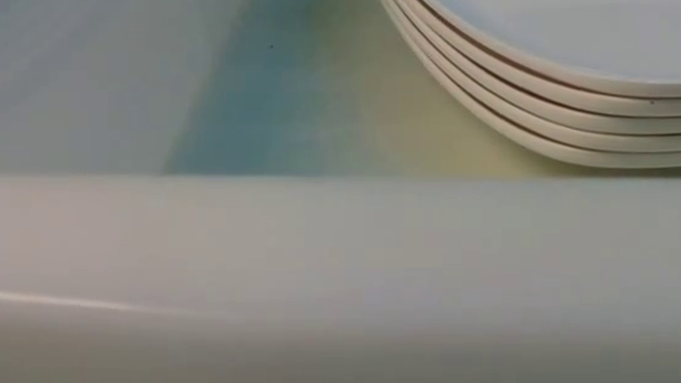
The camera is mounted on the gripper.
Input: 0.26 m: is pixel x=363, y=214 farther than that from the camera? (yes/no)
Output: no
